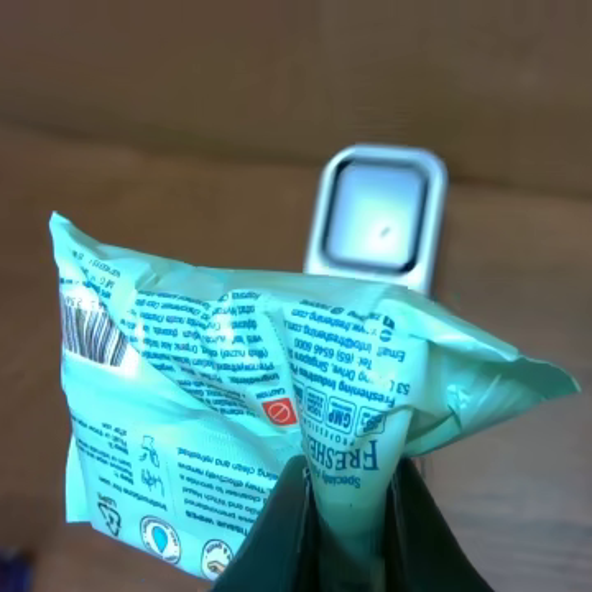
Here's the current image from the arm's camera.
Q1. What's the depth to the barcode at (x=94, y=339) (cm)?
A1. 10.5 cm

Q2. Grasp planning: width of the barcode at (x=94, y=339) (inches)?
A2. 0.4 in

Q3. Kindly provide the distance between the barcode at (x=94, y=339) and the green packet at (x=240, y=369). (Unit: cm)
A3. 3.4 cm

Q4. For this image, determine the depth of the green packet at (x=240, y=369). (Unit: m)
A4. 0.092 m

